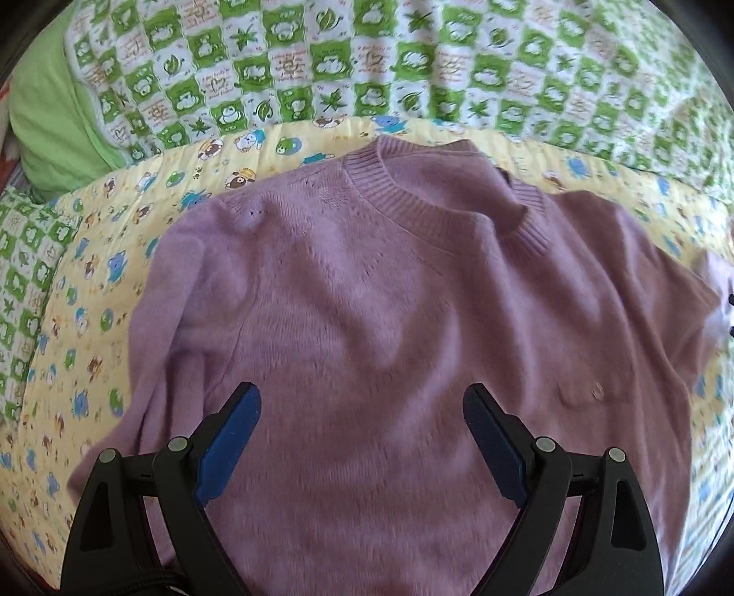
Checking: how far is the spot at pixel (x=468, y=130) from my camera right now?
about 22.9 centimeters

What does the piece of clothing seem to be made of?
Soft knitted fabric

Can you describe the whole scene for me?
A mauve knit sweater lies spread out on a pale yellow sheet printed with small cartoon figures. Green-and-white checked fabric runs along the top and shows at the left edge, with a plain light green piece in the upper left. Two dark gripper fingers reach in from the bottom of the view.

Please tell me the depth of the green-and-white checked quilt at (x=367, y=69) as seen from the camera.
about 21.2 centimeters

Compute the depth of the purple knit sweater at (x=390, y=330) in camera coordinates.
about 15.3 centimeters

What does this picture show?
A gripper is poised over a garment spread out on a bed with patterned bedding.

